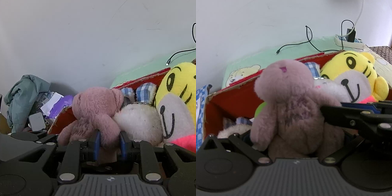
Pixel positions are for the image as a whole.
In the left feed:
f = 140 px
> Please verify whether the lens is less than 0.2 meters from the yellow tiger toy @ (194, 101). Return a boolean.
True
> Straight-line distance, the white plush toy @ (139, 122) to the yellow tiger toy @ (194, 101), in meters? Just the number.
0.062
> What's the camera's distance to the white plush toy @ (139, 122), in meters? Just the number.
0.150
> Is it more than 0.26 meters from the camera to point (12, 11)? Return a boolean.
True
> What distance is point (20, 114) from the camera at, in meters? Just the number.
0.623
